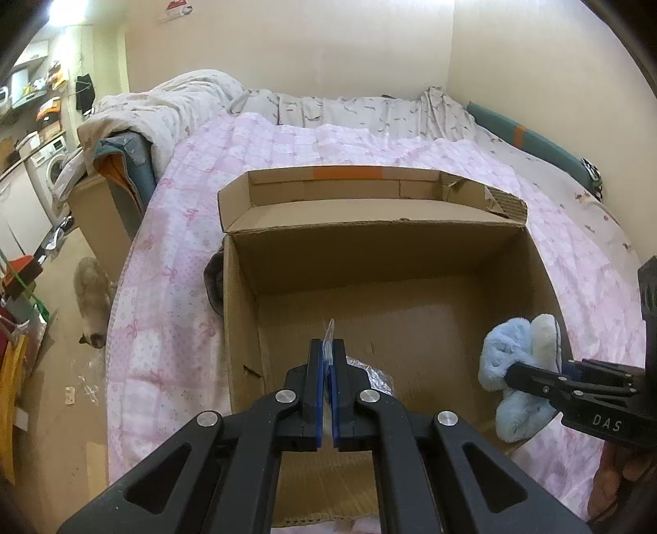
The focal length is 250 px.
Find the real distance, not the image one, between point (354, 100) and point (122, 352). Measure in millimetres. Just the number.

1418

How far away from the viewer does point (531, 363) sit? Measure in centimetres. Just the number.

12.9

